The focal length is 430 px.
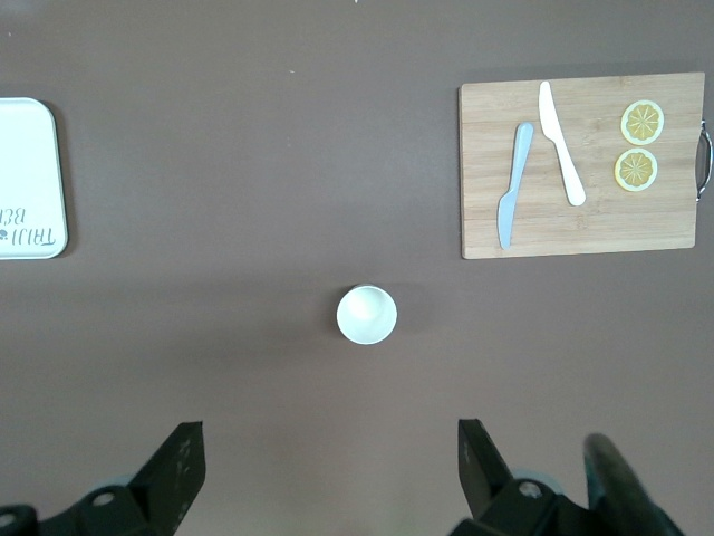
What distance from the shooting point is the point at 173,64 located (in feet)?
1.93

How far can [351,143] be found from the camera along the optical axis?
60.2 centimetres

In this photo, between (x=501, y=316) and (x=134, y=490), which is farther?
(x=501, y=316)

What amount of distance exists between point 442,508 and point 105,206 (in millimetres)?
684

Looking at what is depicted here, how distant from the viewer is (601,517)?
97mm

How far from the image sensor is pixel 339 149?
1.979 feet

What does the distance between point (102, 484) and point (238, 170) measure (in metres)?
0.53

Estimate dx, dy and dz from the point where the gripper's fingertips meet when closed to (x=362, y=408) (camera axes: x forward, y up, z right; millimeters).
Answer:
(490, -150, 14)

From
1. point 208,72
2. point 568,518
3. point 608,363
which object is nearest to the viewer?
point 568,518

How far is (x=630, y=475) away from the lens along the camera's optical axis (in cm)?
12.0

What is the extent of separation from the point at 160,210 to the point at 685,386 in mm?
824

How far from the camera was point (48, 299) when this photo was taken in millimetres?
632

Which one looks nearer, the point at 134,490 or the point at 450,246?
the point at 134,490

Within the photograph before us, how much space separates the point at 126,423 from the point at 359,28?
672 mm

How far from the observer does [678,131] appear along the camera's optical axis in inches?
23.13

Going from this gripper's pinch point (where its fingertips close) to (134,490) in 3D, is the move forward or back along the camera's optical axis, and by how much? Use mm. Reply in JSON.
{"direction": "back", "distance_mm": 51}

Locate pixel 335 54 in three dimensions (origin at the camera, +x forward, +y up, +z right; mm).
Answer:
(586, 294, -33)

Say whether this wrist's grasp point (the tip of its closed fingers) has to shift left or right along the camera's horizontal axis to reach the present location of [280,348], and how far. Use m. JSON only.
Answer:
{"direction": "left", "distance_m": 0.107}

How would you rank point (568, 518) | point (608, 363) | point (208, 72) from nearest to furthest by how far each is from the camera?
point (568, 518), point (208, 72), point (608, 363)

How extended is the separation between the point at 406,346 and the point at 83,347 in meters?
0.48

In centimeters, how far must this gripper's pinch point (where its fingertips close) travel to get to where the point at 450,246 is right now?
48.8

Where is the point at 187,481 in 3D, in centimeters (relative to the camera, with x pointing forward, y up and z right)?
(13.5, -6.7, -5.4)

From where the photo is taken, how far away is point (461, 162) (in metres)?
0.60

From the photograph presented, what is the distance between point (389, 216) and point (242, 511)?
0.52 metres

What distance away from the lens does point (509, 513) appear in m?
0.10

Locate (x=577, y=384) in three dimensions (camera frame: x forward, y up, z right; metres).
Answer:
(0.649, -0.174, 0.329)

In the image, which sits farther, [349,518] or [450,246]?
[349,518]
